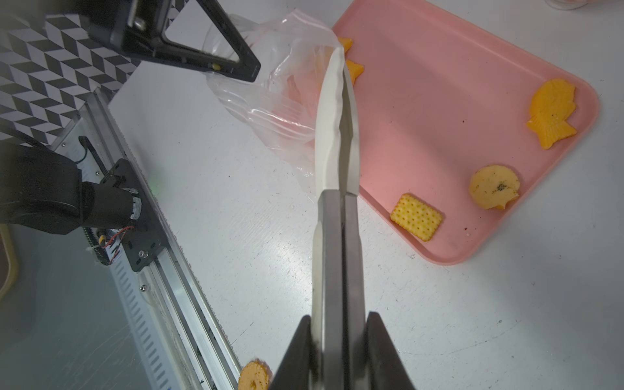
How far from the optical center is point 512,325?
20.3 centimetres

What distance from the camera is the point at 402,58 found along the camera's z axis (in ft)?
0.923

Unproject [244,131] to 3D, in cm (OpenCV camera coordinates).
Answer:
(-12.0, -10.0, 33.5)

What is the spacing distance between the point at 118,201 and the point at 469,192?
19.37 inches

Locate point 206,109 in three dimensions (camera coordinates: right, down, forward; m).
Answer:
(-0.196, -0.146, 0.367)

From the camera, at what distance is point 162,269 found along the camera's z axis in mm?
331

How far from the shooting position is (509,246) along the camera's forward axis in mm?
214

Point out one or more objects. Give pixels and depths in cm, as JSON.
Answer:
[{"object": "round cookie", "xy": [494, 185], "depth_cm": 21.7}, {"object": "square cookie", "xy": [416, 217], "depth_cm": 23.3}]

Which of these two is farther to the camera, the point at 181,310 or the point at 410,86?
the point at 181,310

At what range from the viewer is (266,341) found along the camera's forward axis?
0.871 feet

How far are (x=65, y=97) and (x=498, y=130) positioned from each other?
761 millimetres

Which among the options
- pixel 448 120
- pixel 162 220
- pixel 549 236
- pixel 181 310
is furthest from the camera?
pixel 162 220

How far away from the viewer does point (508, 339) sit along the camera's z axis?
202 mm

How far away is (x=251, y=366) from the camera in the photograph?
26.3cm

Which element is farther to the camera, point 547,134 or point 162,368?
point 162,368

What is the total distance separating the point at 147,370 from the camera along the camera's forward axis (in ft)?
0.995

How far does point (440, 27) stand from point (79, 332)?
2.211ft

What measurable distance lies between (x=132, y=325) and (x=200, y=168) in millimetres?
239
